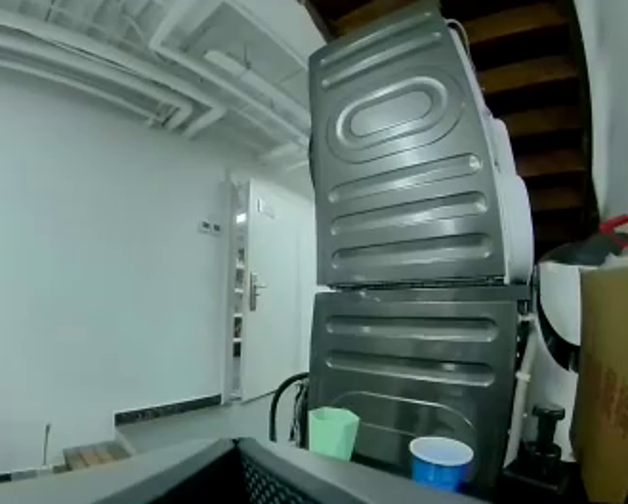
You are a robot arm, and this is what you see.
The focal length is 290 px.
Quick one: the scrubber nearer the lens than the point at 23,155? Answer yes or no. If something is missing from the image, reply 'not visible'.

not visible

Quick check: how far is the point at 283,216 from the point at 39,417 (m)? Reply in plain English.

~2.58 m

